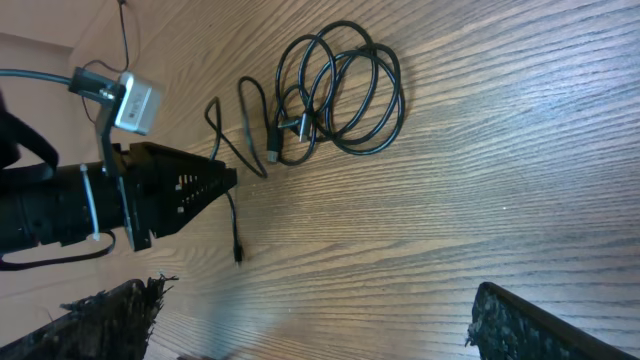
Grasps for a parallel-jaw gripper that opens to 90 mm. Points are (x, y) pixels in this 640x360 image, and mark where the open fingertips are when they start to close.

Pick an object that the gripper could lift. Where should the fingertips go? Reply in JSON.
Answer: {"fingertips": [[307, 86], [342, 100]]}

